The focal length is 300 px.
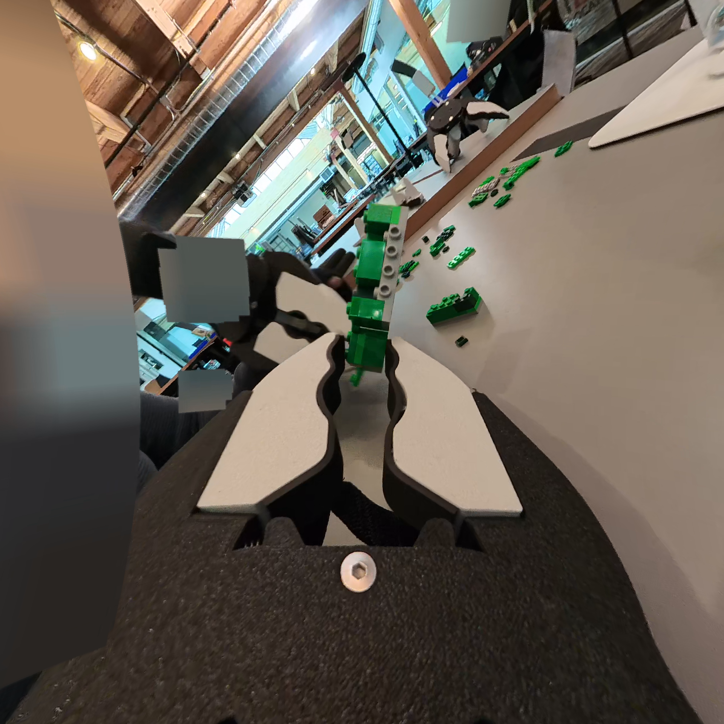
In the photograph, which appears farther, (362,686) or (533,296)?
(533,296)

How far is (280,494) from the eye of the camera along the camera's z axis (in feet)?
0.211

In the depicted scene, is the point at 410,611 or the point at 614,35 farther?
the point at 614,35

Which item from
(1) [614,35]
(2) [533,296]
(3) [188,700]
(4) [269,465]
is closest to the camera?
(3) [188,700]

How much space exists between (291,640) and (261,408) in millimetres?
55

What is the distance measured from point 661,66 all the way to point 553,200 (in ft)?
0.798

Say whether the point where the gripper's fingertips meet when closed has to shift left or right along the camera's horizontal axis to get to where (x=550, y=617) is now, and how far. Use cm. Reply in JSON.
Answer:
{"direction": "right", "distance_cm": 2.8}

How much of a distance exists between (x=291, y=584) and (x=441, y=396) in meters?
0.062

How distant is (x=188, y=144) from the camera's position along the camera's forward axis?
3997mm

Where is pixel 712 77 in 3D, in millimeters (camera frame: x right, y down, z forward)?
(288, -233, 249)

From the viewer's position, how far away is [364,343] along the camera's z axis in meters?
0.130

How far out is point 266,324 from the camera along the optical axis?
24.0cm

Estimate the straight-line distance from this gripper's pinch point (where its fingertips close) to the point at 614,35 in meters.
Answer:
5.585

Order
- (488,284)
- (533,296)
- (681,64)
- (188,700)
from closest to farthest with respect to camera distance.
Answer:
(188,700) → (533,296) → (488,284) → (681,64)

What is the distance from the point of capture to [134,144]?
3992mm

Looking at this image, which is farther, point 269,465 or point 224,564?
point 269,465

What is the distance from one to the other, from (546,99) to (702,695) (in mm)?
780

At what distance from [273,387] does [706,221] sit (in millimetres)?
237

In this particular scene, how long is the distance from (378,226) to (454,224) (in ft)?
1.340

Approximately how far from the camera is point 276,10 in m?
3.614

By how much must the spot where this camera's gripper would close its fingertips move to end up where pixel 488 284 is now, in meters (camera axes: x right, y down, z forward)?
(0.114, -0.061, 0.132)

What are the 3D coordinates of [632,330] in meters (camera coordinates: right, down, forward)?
(0.132, -0.015, 0.148)

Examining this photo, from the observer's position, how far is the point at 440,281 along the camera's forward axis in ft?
1.169

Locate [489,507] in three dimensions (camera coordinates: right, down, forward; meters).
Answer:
(0.026, 0.030, 0.063)

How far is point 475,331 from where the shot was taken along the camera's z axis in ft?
0.779

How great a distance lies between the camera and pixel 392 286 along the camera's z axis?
0.121 m

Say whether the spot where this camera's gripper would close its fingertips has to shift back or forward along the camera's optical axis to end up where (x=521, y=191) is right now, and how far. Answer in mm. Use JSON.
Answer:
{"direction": "forward", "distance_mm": 233}
